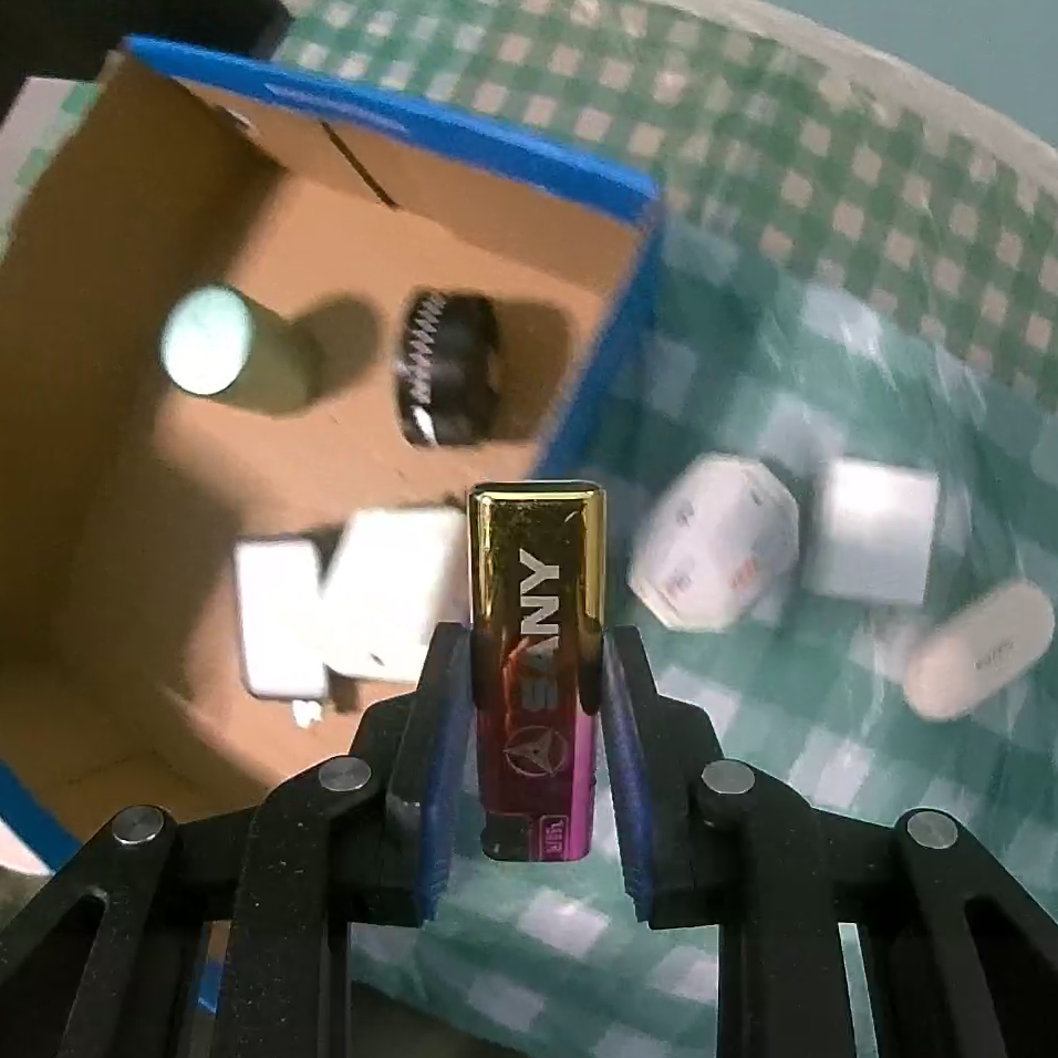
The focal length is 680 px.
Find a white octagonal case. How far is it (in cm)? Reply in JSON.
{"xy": [712, 552], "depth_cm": 25.3}
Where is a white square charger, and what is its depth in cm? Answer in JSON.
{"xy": [877, 535], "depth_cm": 23.8}
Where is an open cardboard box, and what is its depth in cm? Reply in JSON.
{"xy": [118, 423], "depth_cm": 31.4}
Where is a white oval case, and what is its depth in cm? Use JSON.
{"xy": [978, 651], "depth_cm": 22.8}
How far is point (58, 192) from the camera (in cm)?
21.5
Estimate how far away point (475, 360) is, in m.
0.236
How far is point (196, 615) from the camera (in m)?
0.302
